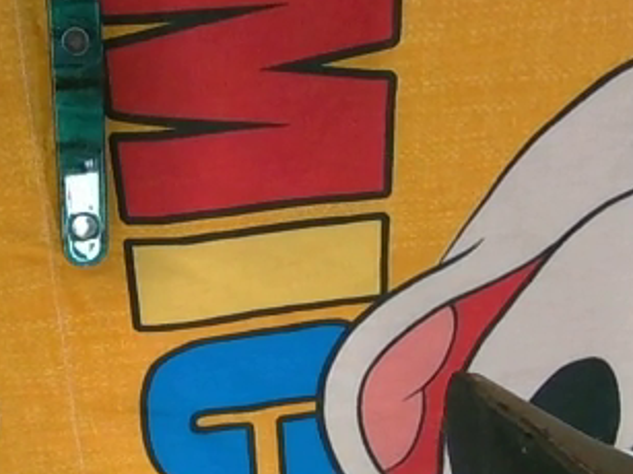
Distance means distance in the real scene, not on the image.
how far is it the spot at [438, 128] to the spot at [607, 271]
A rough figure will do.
approx. 8 centimeters

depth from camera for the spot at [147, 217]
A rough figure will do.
approx. 21 centimeters

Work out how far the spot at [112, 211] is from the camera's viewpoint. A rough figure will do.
approx. 21 centimeters

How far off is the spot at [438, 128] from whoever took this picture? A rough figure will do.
approx. 22 centimeters

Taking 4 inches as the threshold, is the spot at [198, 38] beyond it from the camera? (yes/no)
yes

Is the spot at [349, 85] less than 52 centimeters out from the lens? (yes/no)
yes

